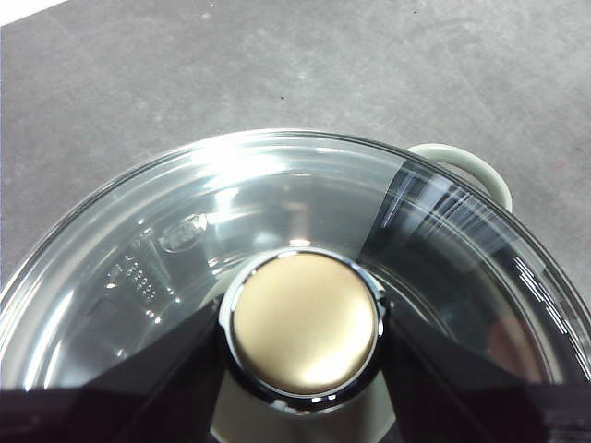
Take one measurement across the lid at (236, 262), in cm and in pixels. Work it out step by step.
Actual span ≈ 22.8 cm
Edges: (26, 262), (553, 262)
Span in the image = 553 - 26 = 527 px
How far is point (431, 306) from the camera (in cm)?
21.7
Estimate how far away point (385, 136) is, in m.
0.41
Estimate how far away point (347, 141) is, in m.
0.23
